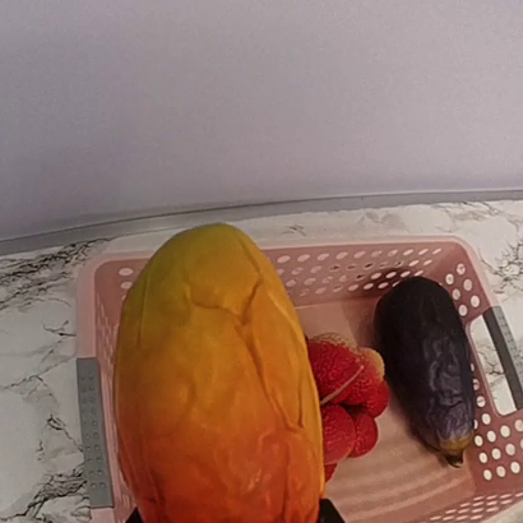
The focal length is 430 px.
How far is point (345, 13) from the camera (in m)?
0.247
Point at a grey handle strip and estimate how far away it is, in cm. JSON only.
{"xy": [92, 431], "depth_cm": 20.3}
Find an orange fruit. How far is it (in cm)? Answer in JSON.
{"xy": [213, 403], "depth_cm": 7.6}
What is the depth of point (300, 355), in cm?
8.8
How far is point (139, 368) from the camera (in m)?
0.082
